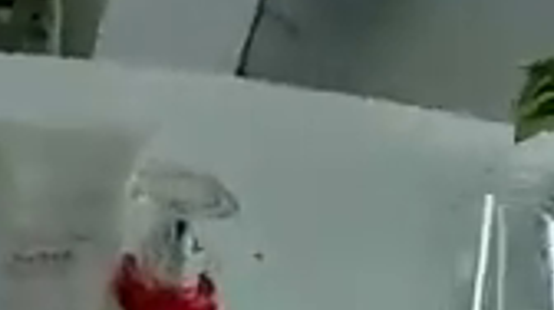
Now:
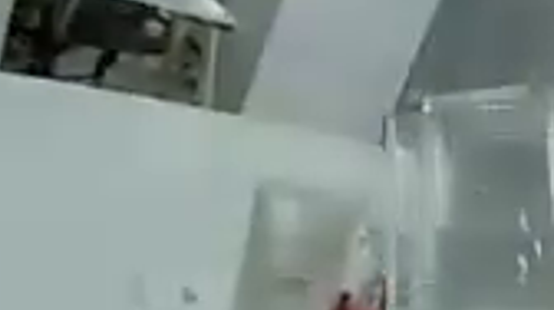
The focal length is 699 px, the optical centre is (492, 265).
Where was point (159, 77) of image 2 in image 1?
[9, 30]
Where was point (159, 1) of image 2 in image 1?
out of view
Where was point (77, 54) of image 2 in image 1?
out of view
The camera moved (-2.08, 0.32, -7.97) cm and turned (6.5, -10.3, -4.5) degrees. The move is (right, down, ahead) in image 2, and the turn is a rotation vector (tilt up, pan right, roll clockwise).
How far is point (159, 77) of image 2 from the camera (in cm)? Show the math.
Match in image 1: (9, 30)
Lens distortion: too large to triangulate
Depth ≈ 304.9 cm
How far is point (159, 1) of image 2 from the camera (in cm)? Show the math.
Match in image 1: out of view, so can't triangulate
Depth ≈ 205.0 cm
